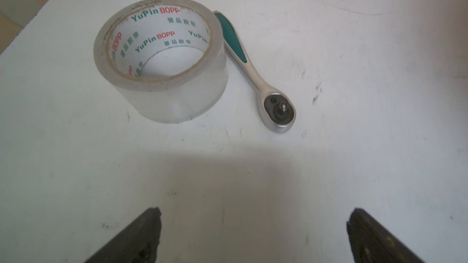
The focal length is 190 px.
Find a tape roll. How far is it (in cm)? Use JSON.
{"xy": [159, 56], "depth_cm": 19.9}
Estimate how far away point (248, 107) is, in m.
0.17
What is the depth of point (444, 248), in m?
0.13
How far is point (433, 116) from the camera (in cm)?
17.8
